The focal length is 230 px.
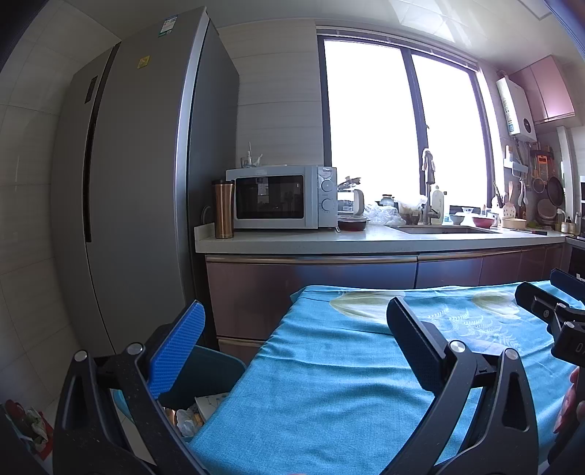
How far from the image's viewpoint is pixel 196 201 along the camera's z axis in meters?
0.735

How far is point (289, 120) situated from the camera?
1174mm

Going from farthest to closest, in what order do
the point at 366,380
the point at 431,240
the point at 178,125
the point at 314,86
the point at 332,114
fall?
the point at 332,114, the point at 314,86, the point at 431,240, the point at 178,125, the point at 366,380

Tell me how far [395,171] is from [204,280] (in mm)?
1243

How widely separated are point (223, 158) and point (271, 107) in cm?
46.0

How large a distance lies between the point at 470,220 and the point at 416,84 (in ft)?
3.408

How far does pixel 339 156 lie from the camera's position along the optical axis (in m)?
1.298

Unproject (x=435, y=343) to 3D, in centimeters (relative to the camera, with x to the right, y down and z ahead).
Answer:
(5.3, 4.1, 6.7)

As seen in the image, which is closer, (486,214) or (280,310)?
(280,310)

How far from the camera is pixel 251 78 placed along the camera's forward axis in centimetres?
112.3

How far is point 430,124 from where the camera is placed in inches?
48.87

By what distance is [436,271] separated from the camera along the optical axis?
67.8 centimetres

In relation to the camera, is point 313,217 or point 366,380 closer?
point 366,380

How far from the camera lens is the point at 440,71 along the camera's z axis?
114.6 centimetres

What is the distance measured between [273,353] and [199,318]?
8.54 inches

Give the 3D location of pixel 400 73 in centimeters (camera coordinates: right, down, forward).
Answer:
(76.7, -118.0, 118.1)

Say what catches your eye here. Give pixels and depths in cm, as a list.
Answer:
- round teal plastic waste bin (215, 372): 33.4 cm

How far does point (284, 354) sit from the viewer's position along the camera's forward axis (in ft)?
0.909
